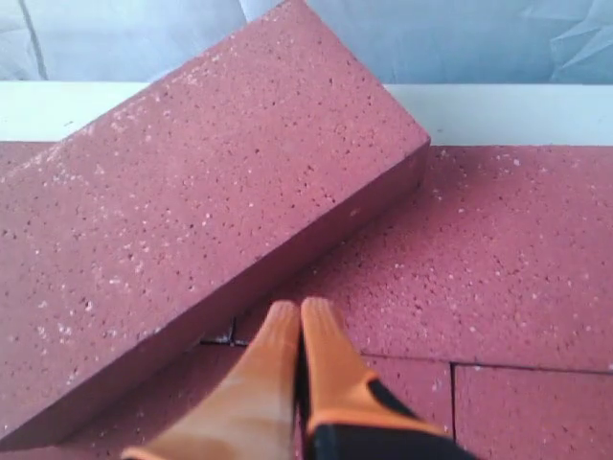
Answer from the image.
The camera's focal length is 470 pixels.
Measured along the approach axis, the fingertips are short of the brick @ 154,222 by 10.7cm.
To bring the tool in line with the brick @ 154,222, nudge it left.
